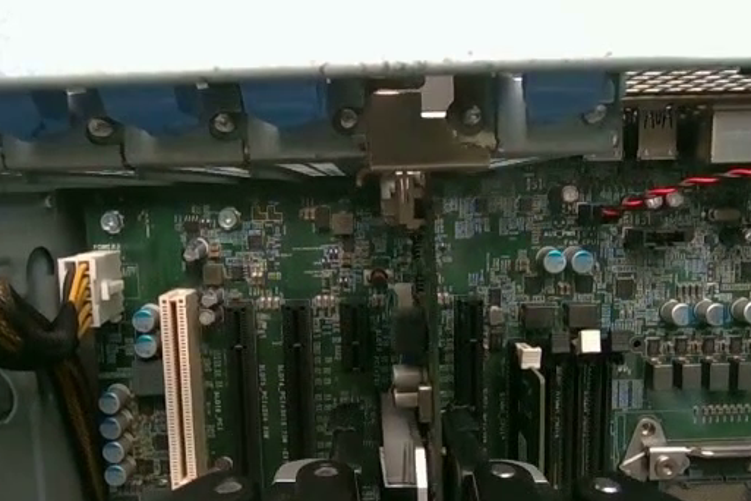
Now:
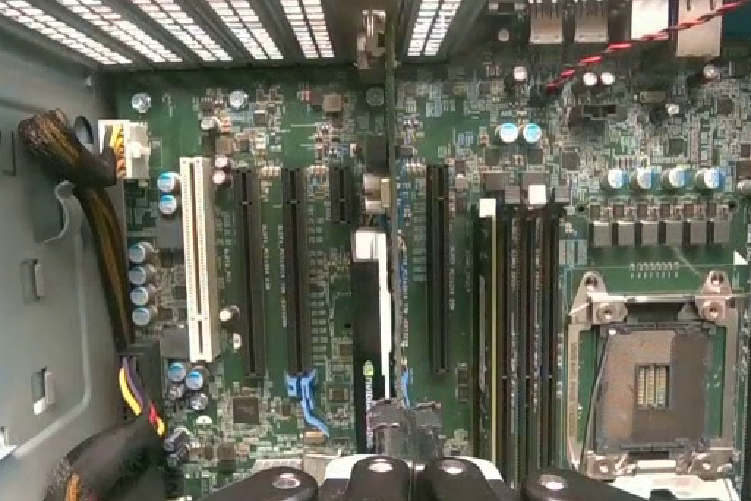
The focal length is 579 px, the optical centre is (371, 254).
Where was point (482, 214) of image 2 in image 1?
[524, 364]
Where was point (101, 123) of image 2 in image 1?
[61, 261]
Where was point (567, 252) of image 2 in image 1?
[619, 394]
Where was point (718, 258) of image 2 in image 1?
out of view
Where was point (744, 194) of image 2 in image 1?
out of view
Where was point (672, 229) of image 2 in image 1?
[746, 370]
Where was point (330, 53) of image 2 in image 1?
[340, 173]
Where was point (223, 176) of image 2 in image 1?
[211, 316]
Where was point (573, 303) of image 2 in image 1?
[626, 453]
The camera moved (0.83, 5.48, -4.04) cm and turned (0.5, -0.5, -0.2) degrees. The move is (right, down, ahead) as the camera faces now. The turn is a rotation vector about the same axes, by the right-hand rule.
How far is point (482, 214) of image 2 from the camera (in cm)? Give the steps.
Same point in image 1: (524, 364)
Lens distortion: small
With the camera's turn undone = (524, 364) rotated by (-0.5, 0.5, 0.2) degrees = (529, 370)
Shift in y = 370 - 214 = 156 px
Pixels from centre = 370 - 254 = 116 px
Depth = (focal length * move down - pixels from centre * move ahead) / shift = (579 * 5.48 - 116 * (-4.04)) / 156 = (3172.92 - (-468.64)) / 156 = 3641.56 / 156 = 23.3 cm
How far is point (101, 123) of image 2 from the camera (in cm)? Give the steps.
Same point in image 1: (61, 261)
Lens distortion: small
With the camera's turn undone = (61, 261) rotated by (-0.5, 0.5, 0.2) degrees = (67, 265)
Shift in y = 265 - 123 = 142 px
Pixels from centre = 265 - 254 = 11 px
Depth = (focal length * move down - pixels from centre * move ahead) / shift = (579 * 5.48 - 11 * (-4.04)) / 142 = (3172.92 - (-44.44)) / 142 = 3217.36 / 142 = 22.7 cm
